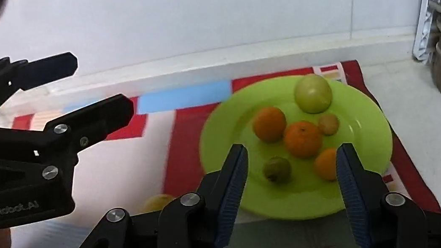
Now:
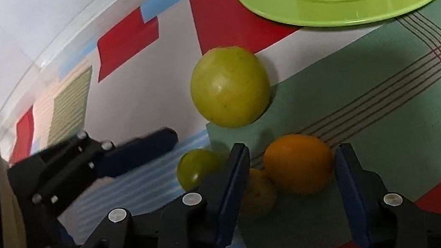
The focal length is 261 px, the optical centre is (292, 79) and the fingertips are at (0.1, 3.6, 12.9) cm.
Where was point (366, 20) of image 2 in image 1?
[272, 215]
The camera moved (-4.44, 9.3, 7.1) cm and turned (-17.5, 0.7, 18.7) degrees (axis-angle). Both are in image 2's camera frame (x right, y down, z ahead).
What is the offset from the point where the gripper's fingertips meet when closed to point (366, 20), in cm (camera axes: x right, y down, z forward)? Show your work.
In image 1: (272, 215)
Lens distortion: too large to triangulate
Depth ≈ 16.5 cm
Right of the camera ≈ 5.0 cm
Down from the camera ≈ -3.9 cm
Offset = (right, down, depth) - fingertips = (5.0, -3.9, 16.5) - (0.1, 3.6, 12.9) = (4.9, -7.5, 3.6) cm
Between the fingers? no
